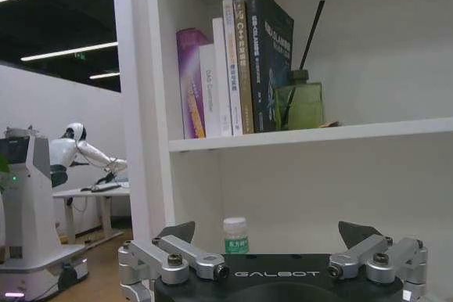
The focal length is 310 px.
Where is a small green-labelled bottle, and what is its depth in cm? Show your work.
Position in the image: (235, 236)
Endpoints: (224, 236), (247, 234)
Size in pixels = √((247 - 224)² + (236 - 234)²) = 23 px
Physical size ≈ 3.8 cm
Distance from the camera = focal length × physical size / size in pixels = 310 × 3.8 / 23 = 51.2 cm
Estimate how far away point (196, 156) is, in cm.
62.0
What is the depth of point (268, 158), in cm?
71.8
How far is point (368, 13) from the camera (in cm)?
65.0
